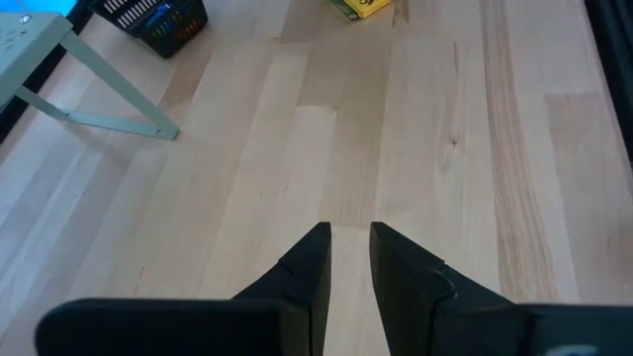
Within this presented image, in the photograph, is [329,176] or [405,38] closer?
[329,176]

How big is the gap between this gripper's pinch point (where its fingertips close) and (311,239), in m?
0.024

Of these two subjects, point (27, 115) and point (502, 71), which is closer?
point (502, 71)

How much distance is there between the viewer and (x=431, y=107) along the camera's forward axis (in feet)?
1.003

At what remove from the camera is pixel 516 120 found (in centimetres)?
27.9

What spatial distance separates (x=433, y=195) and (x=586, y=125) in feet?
0.458

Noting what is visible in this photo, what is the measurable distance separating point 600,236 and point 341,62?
28.1cm

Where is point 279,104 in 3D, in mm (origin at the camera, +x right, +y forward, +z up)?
(-44, 354, 85)

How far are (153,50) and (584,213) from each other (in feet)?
1.762

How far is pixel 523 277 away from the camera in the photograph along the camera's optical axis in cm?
22.3

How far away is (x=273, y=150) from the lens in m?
0.326

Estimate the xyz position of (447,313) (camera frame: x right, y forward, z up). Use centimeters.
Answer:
(2.2, 5.4, -2.3)

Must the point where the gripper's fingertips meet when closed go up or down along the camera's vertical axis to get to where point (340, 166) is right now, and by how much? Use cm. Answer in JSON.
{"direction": "up", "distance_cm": 3.3}

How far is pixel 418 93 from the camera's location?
317mm

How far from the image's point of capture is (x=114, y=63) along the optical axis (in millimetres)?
472

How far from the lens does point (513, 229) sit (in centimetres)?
23.9

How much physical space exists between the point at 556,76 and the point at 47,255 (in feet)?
1.749

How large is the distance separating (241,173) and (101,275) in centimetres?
16.6

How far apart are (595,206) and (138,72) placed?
1.748ft

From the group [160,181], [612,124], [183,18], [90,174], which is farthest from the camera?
[183,18]

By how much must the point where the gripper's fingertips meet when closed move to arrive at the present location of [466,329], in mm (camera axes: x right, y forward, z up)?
(12, -61, -4)

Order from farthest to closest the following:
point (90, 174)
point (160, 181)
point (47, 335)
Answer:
1. point (90, 174)
2. point (160, 181)
3. point (47, 335)

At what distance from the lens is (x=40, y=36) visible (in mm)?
230

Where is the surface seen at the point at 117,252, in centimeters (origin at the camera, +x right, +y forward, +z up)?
(-20.0, 31.4, -7.1)

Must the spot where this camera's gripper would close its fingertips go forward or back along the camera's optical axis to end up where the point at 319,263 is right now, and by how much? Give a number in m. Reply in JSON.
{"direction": "back", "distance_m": 0.036}

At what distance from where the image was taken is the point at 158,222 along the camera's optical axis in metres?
0.319

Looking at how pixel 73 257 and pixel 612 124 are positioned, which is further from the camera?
pixel 73 257
